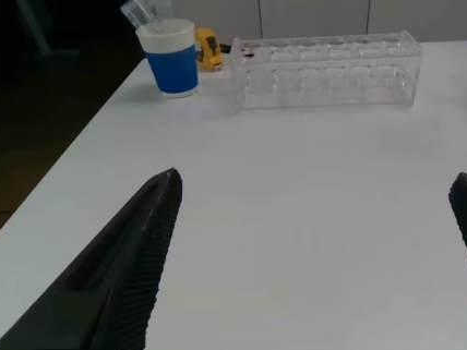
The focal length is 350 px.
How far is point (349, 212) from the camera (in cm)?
31.5
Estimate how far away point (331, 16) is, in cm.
128.0
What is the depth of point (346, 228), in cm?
30.1
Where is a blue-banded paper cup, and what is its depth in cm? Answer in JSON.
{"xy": [166, 38], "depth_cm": 45.9}
